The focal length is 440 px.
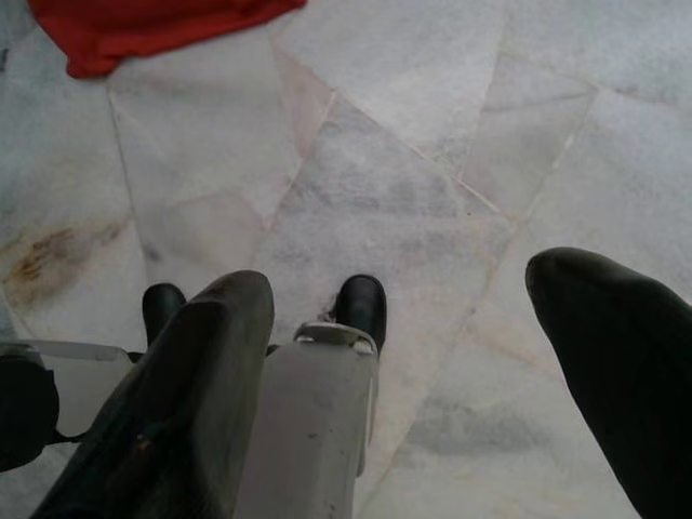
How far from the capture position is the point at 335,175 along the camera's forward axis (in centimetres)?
63.3

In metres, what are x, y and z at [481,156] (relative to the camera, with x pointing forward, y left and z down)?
(0.608, -0.192, -0.136)

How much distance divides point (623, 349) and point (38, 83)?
858 millimetres

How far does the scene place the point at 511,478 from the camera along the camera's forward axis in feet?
2.046

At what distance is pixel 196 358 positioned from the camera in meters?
0.063

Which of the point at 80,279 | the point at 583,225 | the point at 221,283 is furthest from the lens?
the point at 80,279

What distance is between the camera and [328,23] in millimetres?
626

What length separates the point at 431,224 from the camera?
0.618 meters

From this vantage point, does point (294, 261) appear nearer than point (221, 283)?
No

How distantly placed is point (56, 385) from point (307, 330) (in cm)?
20.4

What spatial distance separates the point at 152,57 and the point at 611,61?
65.9 cm

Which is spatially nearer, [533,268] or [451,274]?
[533,268]

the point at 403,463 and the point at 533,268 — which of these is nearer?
the point at 533,268

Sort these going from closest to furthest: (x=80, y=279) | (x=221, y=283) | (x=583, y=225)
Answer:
(x=221, y=283)
(x=583, y=225)
(x=80, y=279)

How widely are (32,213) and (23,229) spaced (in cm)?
3.2

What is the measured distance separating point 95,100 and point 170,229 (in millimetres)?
235

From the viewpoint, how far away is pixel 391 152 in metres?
0.622

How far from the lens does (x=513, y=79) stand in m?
0.600

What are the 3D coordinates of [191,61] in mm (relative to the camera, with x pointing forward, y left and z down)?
(651, 229, -289)

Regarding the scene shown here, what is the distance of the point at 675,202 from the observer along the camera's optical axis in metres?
0.586

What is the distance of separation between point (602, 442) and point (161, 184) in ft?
2.255

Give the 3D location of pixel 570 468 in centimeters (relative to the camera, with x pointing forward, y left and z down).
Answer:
(61.3, -32.1, 30.6)

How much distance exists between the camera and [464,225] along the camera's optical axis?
2.012 feet
